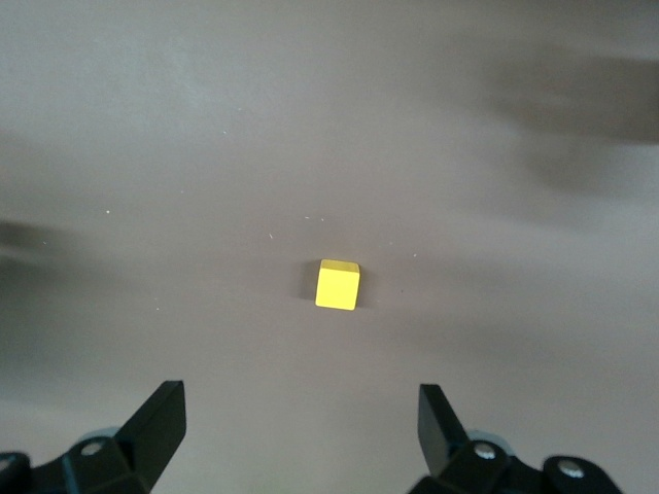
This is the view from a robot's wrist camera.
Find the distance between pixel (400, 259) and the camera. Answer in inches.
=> Maybe 20.9 inches.
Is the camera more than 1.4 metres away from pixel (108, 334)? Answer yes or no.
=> no
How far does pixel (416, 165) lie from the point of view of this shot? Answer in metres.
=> I'd say 0.504 metres.
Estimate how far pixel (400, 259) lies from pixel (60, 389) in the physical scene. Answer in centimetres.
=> It's about 53.4 centimetres.
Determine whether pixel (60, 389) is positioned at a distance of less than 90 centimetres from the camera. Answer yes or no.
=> yes
